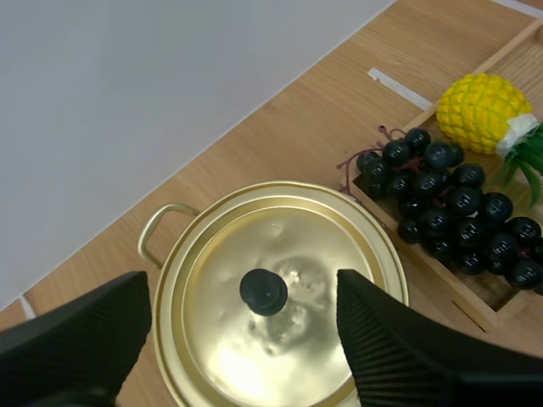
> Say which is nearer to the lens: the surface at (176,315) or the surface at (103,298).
That would be the surface at (103,298).
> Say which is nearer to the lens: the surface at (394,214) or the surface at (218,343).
That would be the surface at (218,343).
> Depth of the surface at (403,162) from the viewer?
10.3 inches or so.
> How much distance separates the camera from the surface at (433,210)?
Approximately 9.1 inches.
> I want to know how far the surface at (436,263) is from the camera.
It's 9.8 inches away.
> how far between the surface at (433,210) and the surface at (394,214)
Close to 2.3 inches.
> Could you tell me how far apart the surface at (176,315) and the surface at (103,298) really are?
Around 6.1 inches.
